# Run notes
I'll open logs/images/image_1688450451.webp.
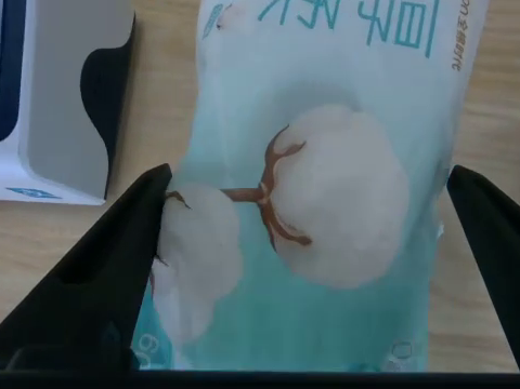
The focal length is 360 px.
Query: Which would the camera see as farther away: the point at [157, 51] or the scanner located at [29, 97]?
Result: The point at [157, 51]
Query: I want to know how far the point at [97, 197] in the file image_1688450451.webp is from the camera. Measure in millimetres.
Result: 187 mm
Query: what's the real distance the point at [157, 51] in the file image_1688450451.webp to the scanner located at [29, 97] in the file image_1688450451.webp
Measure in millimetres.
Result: 82 mm
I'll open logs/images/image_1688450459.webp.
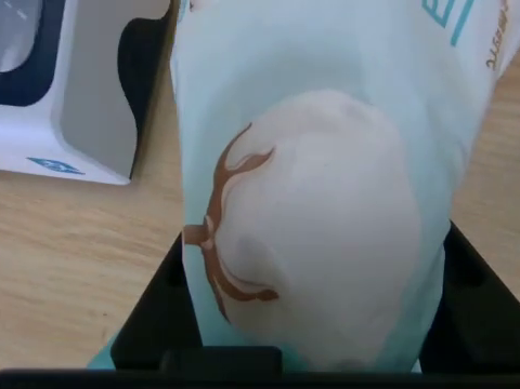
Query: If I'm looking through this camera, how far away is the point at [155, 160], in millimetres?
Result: 188 mm
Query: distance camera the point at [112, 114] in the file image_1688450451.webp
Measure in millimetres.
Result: 195 mm
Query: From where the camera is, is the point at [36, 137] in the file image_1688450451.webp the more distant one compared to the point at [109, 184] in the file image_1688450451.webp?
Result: No
